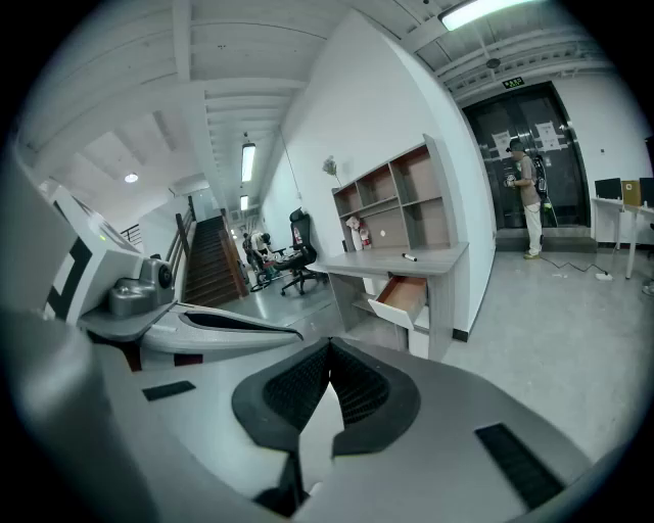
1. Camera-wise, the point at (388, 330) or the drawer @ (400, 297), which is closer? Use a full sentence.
Comparing the point at (388, 330) and the drawer @ (400, 297), the smaller distance from the camera belongs to the drawer @ (400, 297).
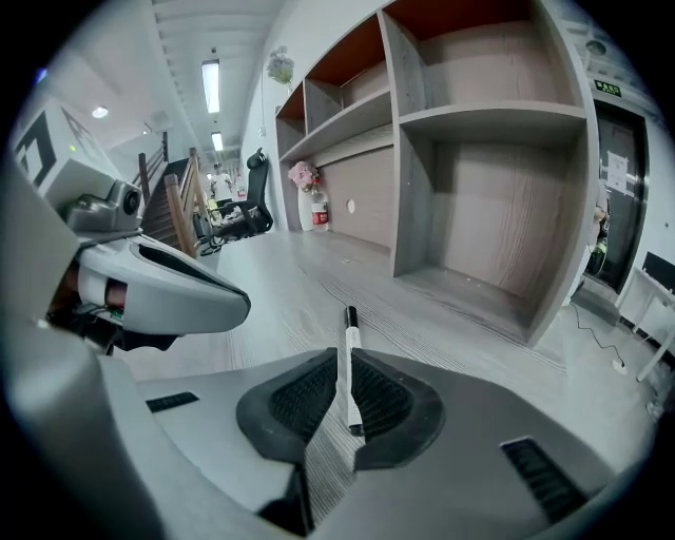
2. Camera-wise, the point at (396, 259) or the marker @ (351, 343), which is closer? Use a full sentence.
Comparing the point at (396, 259) and the marker @ (351, 343), the smaller distance from the camera belongs to the marker @ (351, 343).
